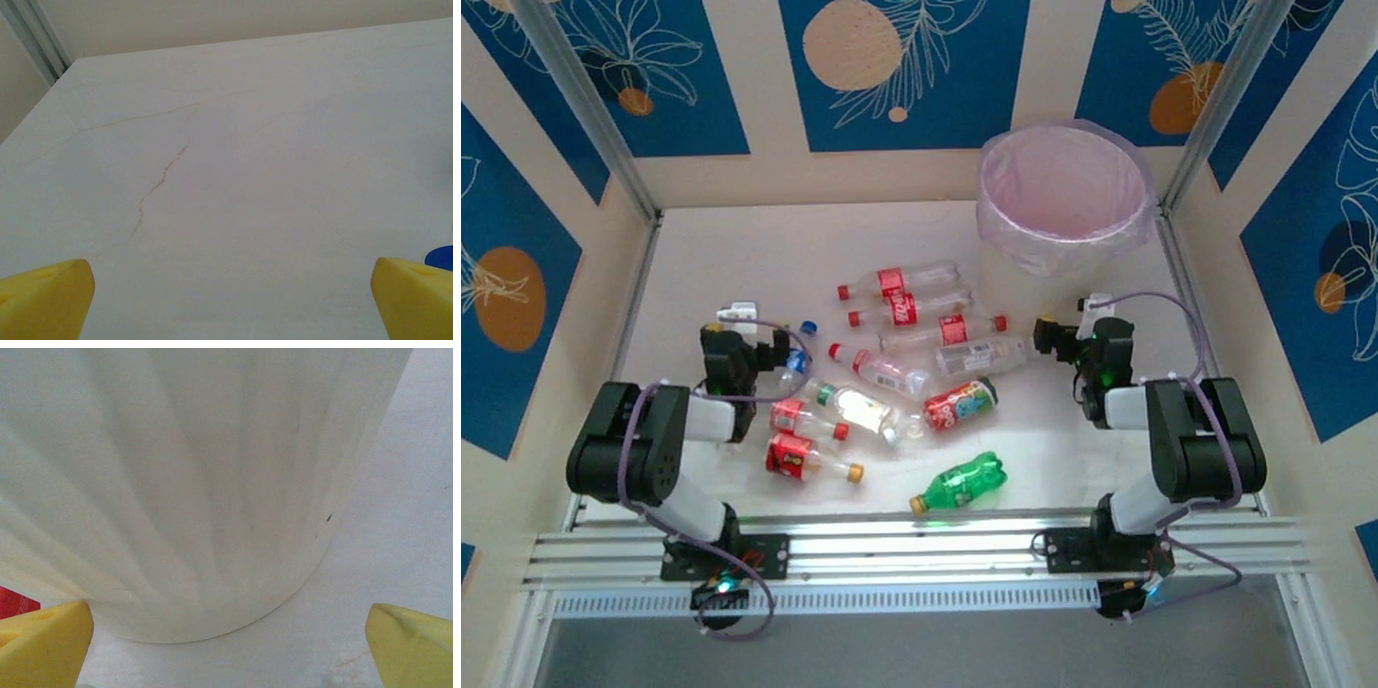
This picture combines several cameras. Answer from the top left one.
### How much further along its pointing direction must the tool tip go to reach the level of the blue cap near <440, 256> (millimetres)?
Approximately 42 millimeters.

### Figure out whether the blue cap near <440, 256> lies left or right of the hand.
Right.

